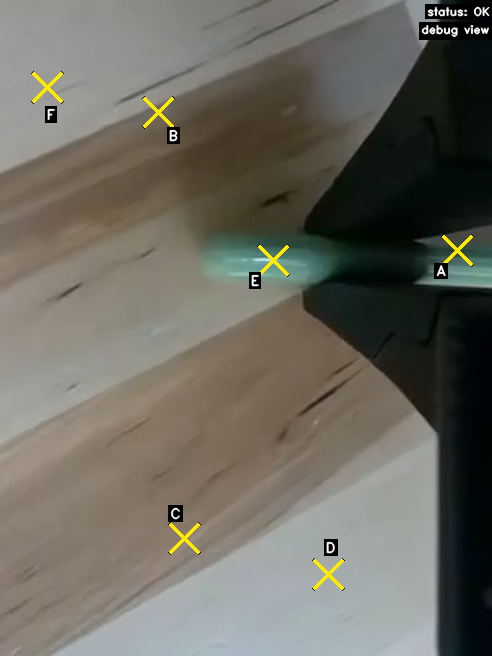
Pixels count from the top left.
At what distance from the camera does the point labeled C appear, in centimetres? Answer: 10.3cm
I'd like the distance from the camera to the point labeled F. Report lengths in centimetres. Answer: 8.5cm
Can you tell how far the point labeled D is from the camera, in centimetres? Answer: 11.2cm
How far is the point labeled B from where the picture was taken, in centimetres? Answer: 8.9cm
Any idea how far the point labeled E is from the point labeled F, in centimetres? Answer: 4.7cm
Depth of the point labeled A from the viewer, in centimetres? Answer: 10.2cm
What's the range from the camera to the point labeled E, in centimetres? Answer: 9.6cm
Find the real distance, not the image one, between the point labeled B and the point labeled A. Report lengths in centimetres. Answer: 6.0cm
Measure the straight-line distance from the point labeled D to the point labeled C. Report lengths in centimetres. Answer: 3.2cm
